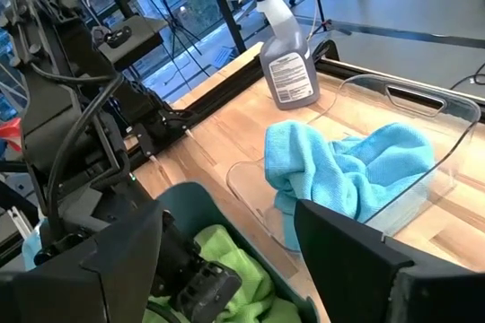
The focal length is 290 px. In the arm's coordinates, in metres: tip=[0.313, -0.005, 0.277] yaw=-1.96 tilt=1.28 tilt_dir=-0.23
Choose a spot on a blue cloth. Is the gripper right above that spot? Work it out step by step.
Blue cloth: at (349, 173)
Where the gripper would land: below the image
Offset right in the image ≈ 0.074 m
Offset up in the image ≈ 0.192 m
Image right, in the arm's axes = (cos(yaw), sin(yaw)) = (cos(-1.96), sin(-1.96)) = (-0.379, -0.925)
Image up, in the arm's axes = (-sin(yaw), cos(yaw)) = (0.925, -0.379)
Move = offset right * image right + offset up * image up = 0.074 * (-0.379, -0.925) + 0.192 * (0.925, -0.379) = (0.150, -0.141) m
Target = tip + move = (0.313, -0.005) + (0.150, -0.141) = (0.463, -0.146) m
Distance to move = sqrt(0.150^2 + (-0.141)^2) = 0.206 m
Lined up (within 0.02 m)? 0.206 >= 0.02, so no
